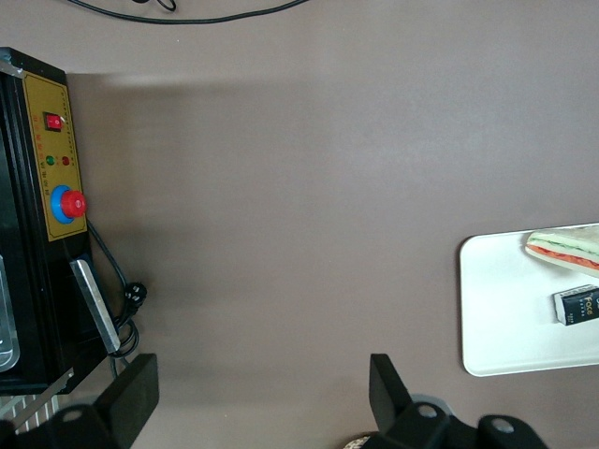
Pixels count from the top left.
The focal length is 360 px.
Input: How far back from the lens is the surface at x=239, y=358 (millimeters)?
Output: 628 millimeters
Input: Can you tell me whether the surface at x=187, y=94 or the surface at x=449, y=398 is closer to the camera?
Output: The surface at x=187, y=94
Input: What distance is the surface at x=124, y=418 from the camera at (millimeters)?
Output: 109 millimeters
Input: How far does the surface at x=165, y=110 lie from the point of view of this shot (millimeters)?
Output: 561 millimeters
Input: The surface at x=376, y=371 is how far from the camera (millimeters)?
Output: 122 millimeters
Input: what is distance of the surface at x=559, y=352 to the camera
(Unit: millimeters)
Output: 647 millimeters
